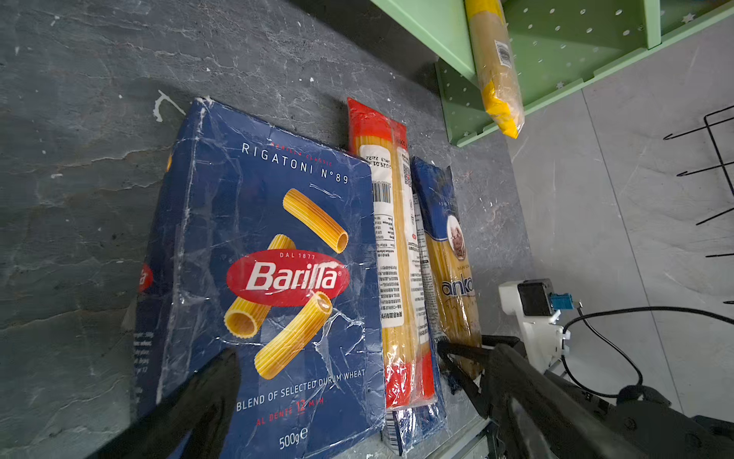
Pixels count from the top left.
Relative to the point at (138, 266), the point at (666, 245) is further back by thirty-six centimetres.
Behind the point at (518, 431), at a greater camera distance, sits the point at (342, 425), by nine centimetres.
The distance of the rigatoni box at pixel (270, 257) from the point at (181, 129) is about nine centimetres.
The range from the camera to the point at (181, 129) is fifteen centimetres.
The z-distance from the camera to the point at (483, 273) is forty-seven centimetres.
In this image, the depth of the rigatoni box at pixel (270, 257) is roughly seventeen centimetres.
